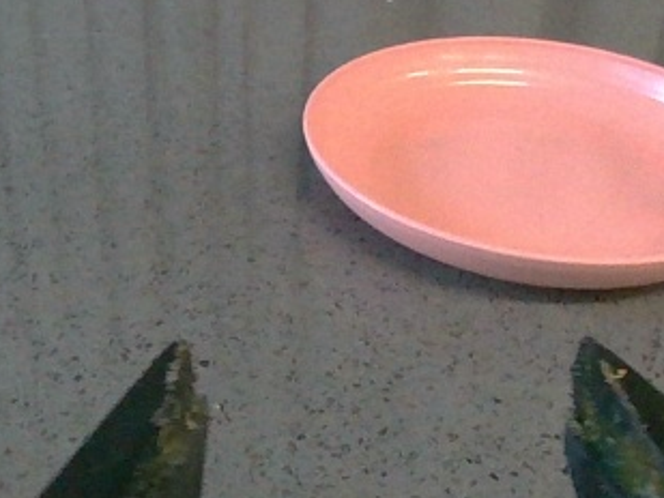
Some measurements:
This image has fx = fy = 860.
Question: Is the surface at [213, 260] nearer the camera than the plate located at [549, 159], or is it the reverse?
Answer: The surface at [213, 260] is the nearer one.

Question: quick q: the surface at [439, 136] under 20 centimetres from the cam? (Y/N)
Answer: N

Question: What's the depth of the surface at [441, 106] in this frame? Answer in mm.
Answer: That's 419 millimetres.

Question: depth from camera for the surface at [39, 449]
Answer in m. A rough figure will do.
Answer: Its depth is about 0.24 metres.

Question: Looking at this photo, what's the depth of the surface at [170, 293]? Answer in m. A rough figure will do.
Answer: Maybe 0.30 metres.

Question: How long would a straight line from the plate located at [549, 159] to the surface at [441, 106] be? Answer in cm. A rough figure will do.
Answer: Straight line: 6 centimetres.

